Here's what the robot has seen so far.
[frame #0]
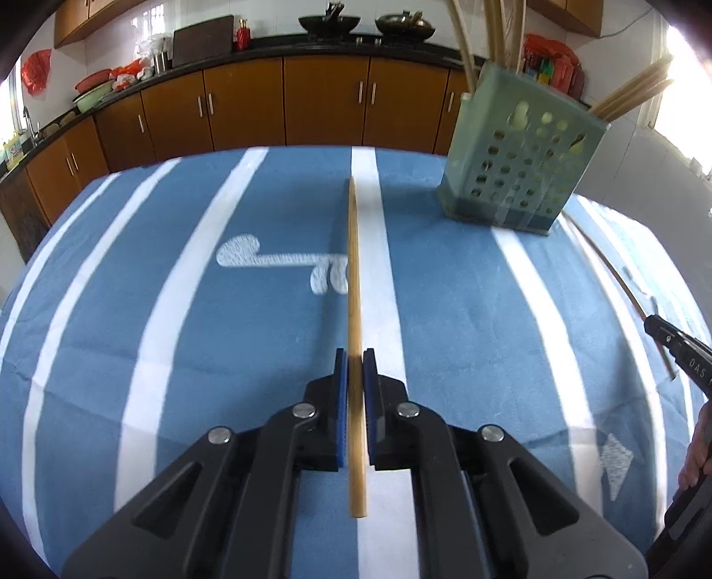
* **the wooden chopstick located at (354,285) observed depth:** 16 centimetres
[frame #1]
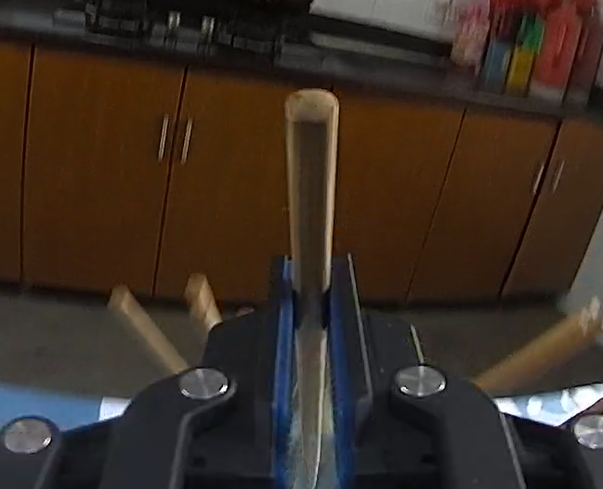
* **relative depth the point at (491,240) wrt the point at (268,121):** 40 centimetres
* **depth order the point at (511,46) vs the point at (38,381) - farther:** the point at (511,46)
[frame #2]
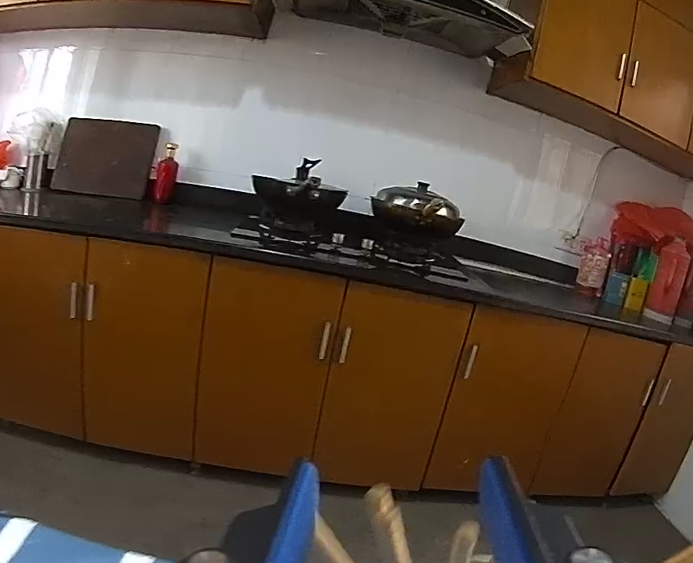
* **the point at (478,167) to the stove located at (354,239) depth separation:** 29 centimetres
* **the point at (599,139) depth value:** 186 centimetres
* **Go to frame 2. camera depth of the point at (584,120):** 170 centimetres
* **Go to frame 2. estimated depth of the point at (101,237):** 124 centimetres
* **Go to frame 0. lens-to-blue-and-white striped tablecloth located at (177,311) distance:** 15 centimetres
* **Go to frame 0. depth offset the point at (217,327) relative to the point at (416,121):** -98 centimetres
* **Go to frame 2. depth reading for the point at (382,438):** 145 centimetres
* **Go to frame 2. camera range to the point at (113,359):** 132 centimetres
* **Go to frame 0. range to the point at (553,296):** 18 centimetres
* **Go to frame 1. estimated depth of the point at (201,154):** 141 centimetres
